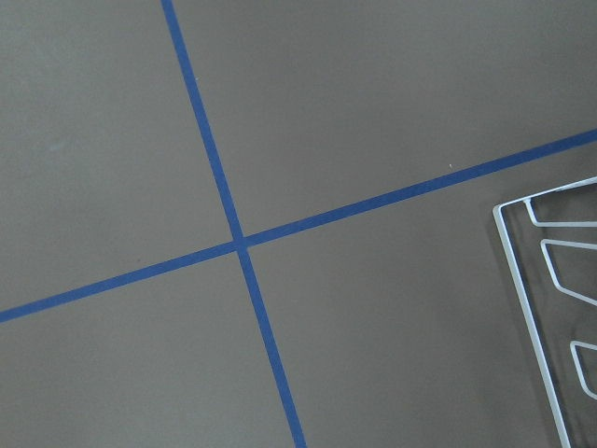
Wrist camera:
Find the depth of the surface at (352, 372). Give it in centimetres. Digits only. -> 39.1
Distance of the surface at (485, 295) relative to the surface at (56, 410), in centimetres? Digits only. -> 42.0
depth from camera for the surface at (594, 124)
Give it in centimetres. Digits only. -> 37.3
